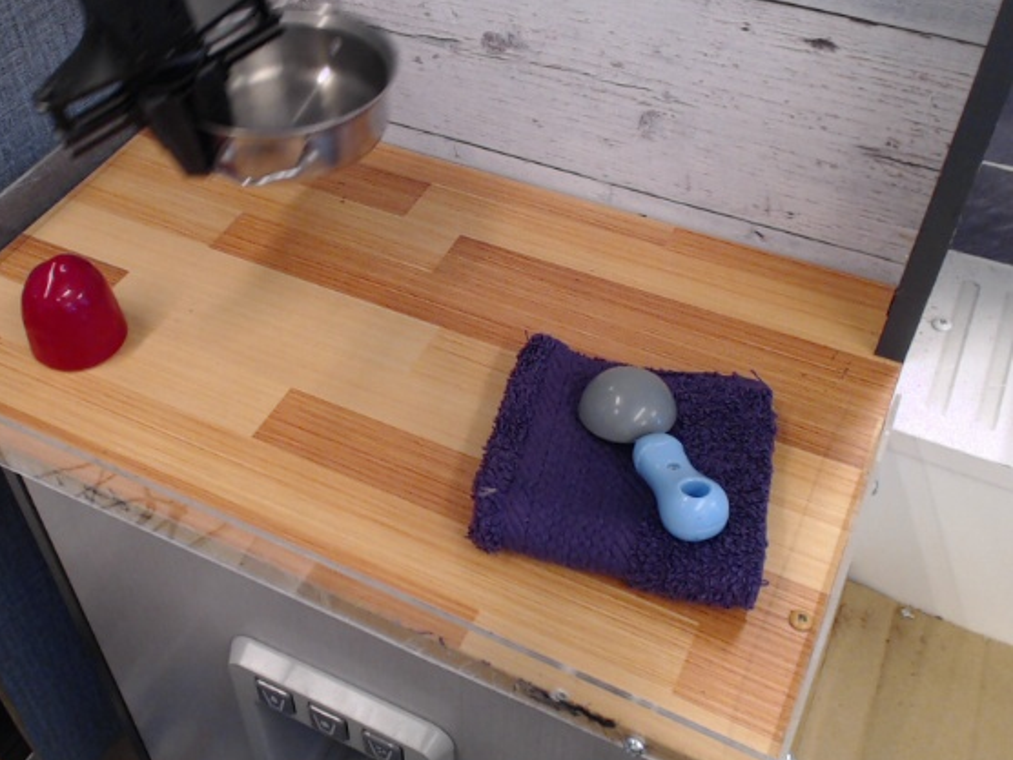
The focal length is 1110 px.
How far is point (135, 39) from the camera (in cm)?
40.7
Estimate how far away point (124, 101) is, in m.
0.43
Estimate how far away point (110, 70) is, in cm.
41.6
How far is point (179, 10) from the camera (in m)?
0.41
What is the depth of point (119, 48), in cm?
42.2
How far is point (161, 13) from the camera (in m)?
0.41
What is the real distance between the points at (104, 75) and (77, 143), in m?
0.03
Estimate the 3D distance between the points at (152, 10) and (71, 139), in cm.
6.1
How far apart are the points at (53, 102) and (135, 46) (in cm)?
3.7
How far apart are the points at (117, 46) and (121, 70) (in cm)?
1.4
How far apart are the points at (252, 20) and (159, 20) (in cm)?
4.9
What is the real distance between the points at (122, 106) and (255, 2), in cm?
6.8
